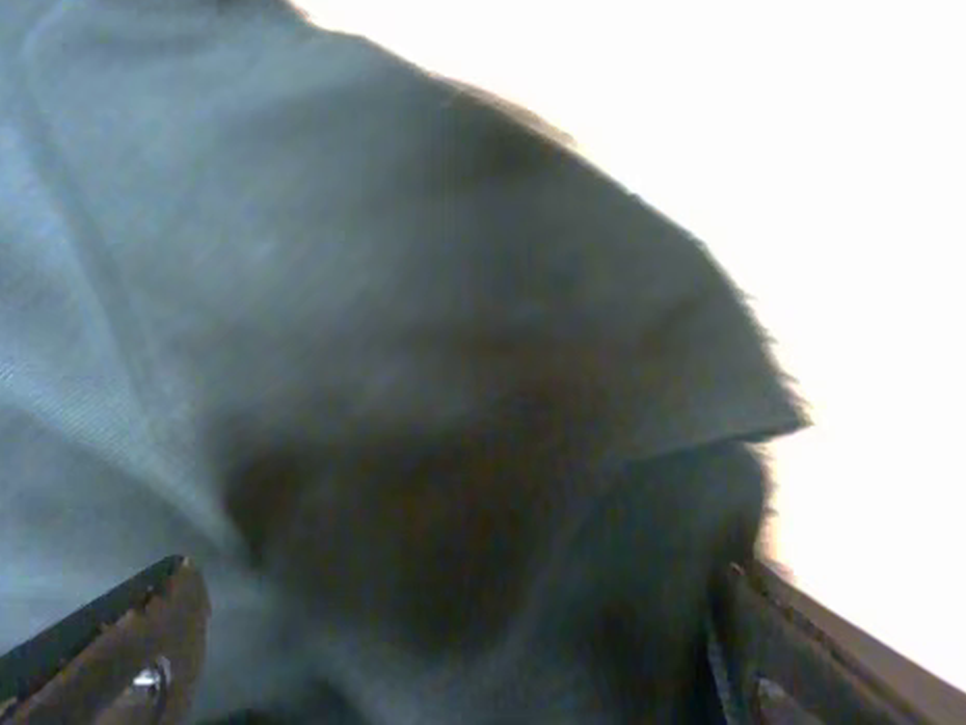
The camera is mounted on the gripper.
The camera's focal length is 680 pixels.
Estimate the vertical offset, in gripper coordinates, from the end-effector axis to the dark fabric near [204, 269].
1.1 in up

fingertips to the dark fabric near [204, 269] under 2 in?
no

